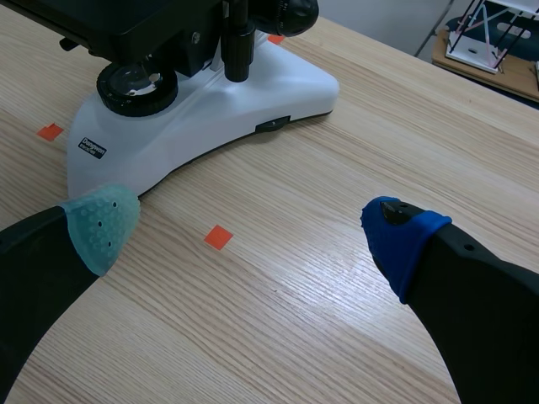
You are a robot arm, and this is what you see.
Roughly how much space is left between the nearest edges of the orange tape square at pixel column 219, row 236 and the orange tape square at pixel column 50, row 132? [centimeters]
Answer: roughly 19.8 cm
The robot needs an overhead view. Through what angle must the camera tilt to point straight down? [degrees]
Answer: roughly 31°
